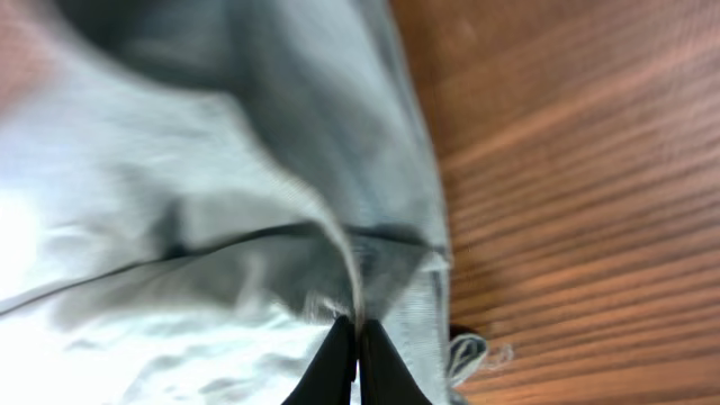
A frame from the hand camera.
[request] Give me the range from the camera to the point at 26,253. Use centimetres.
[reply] 14.7 centimetres
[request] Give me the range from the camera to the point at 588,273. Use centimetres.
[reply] 11.3 centimetres
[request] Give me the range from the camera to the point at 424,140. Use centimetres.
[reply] 9.9 centimetres
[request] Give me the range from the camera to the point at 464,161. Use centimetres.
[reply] 10.2 centimetres
